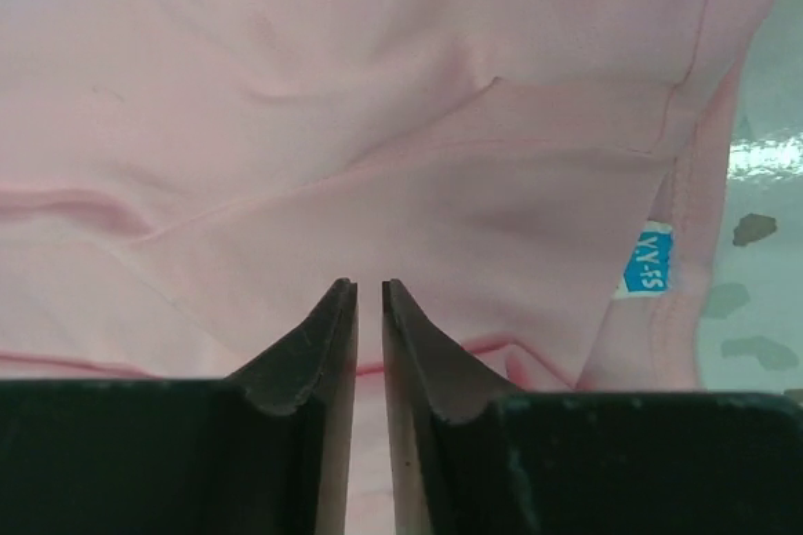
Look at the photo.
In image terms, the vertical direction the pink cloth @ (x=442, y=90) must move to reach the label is down.
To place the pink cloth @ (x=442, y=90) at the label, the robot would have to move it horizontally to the right in the image.
